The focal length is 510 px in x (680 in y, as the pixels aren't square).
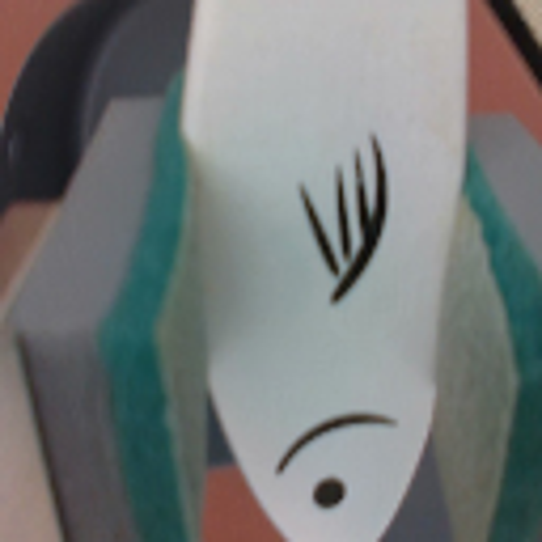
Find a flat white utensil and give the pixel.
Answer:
(328, 256)

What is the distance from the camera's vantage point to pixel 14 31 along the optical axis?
0.748ft
